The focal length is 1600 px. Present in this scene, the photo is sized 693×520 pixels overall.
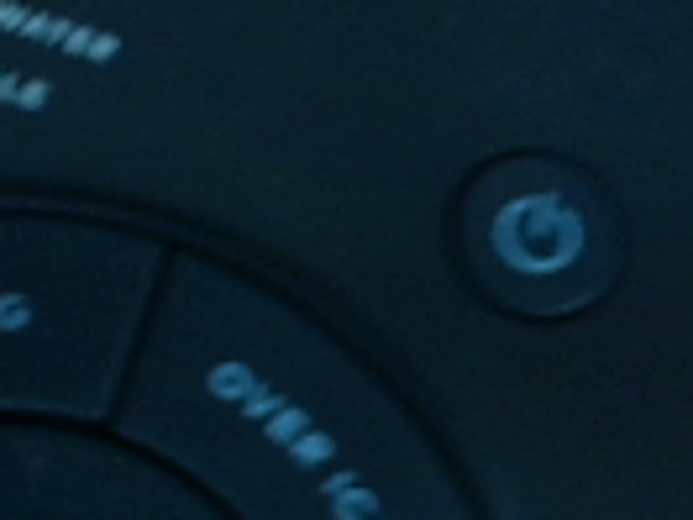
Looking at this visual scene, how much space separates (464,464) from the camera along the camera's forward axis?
0.105 metres

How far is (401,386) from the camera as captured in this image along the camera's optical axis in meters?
0.106

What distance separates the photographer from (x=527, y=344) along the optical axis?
10.9 cm

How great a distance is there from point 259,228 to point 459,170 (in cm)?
1.5

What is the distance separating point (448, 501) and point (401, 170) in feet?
0.076

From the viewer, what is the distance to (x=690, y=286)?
11.2 centimetres

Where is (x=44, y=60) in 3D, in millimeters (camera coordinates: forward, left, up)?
(109, 20, 13)

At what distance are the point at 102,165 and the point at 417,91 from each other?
0.074ft

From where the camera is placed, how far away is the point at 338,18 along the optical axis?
0.372ft

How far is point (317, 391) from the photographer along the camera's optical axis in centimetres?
10.5

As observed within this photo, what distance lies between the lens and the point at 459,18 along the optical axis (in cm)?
11.5

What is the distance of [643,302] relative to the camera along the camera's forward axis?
11.1 cm

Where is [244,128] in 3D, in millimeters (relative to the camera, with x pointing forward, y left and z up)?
(110, 7, 9)

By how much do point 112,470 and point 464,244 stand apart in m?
0.028

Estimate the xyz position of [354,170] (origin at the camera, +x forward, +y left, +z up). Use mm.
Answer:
(110, -1, 6)

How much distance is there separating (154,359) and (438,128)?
1.02 inches

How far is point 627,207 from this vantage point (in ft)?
0.370

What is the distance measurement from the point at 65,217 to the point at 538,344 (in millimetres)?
33
